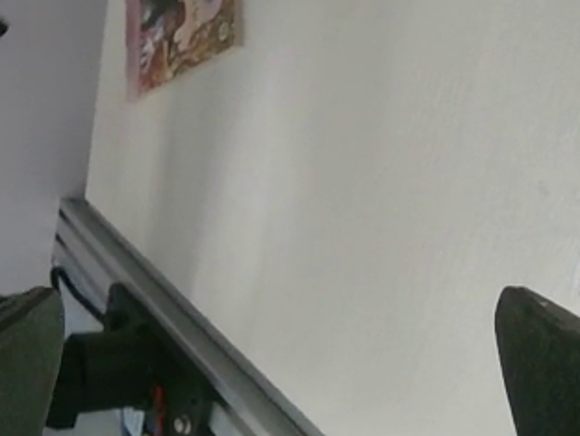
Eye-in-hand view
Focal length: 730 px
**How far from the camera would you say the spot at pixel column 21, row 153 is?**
795 mm

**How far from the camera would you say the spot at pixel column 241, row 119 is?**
483 mm

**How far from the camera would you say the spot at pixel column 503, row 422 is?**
300 mm

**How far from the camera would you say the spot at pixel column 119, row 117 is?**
673 mm

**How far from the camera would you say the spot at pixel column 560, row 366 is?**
115 mm

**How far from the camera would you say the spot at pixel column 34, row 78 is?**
775 mm

